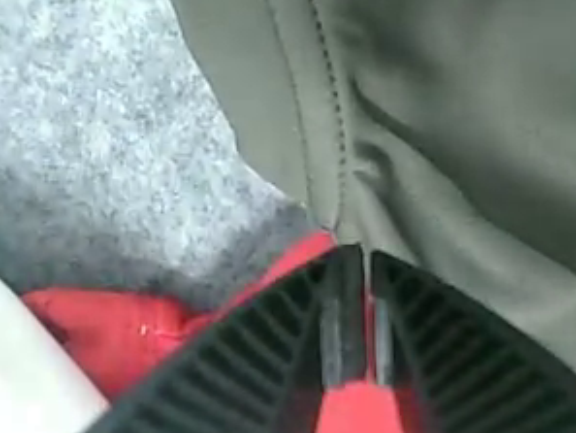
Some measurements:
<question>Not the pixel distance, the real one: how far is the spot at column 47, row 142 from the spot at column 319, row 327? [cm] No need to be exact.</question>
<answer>About 10 cm</answer>
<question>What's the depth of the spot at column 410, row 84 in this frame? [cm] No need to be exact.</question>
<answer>About 16 cm</answer>
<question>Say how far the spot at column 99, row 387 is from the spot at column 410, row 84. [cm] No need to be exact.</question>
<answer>About 9 cm</answer>
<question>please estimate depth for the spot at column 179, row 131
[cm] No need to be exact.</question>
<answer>About 19 cm</answer>
